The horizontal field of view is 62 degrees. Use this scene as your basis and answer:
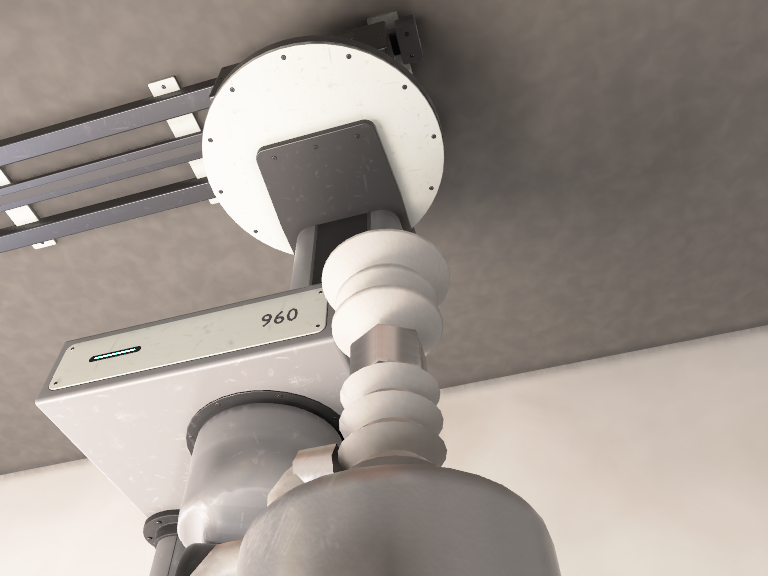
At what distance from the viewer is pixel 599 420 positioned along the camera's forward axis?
1.711 metres

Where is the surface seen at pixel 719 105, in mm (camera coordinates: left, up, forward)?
(-716, 389, 1366)

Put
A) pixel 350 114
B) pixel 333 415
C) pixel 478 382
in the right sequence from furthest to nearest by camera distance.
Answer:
pixel 478 382 > pixel 350 114 > pixel 333 415

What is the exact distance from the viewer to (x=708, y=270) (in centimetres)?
166.0

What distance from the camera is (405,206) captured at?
1.218m

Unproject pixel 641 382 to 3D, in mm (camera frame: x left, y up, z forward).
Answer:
(-709, -260, 1764)

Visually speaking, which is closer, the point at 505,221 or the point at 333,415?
the point at 333,415

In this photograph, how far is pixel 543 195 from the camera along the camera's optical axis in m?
1.502

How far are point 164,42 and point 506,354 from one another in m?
1.190

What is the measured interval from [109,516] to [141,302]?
27.83 inches

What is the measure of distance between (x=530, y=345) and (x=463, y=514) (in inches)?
71.28

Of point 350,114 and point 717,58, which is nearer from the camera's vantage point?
point 350,114

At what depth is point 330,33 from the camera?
1.252 m

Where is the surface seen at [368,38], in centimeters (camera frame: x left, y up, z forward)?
(2.7, 43.3, 111.2)

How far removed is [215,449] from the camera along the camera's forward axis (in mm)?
547

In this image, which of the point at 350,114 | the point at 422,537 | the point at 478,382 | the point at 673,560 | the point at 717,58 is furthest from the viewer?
the point at 478,382

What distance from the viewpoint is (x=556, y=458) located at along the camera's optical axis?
1.662 m

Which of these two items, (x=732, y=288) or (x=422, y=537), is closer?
(x=422, y=537)

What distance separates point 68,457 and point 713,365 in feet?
6.583

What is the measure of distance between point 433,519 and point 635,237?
5.409 ft

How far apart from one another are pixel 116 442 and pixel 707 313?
1.621 metres

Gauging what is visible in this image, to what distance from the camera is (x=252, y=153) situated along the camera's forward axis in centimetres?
113.9

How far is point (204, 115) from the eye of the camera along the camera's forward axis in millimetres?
1356
